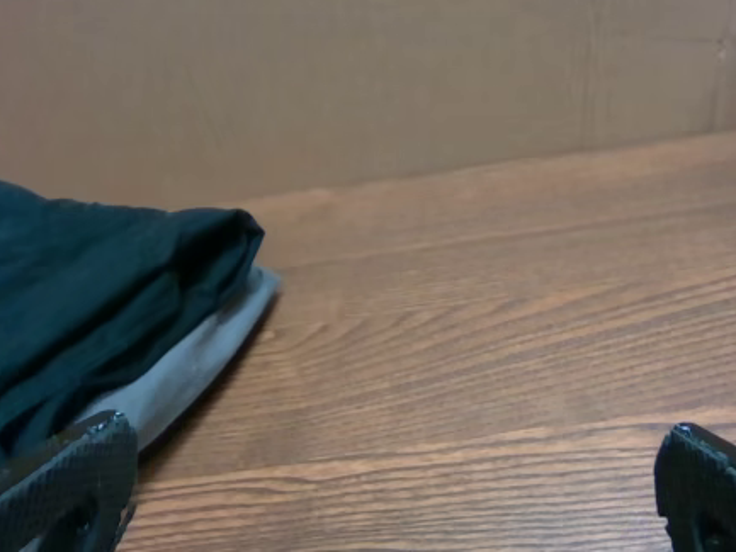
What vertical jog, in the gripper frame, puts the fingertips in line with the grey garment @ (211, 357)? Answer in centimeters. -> Down by 13.5 cm.
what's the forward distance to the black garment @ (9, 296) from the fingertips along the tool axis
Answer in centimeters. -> About 19.0 cm.
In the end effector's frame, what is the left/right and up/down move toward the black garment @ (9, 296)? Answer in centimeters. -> Left by 21.9 cm; down by 8.6 cm.
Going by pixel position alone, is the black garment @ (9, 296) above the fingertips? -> Yes.
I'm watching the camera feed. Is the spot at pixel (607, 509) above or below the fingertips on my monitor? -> Below.
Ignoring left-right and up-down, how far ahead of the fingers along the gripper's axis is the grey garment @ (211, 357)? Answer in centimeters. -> About 20.0 cm.
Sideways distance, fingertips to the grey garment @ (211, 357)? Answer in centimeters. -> Left by 11.6 cm.
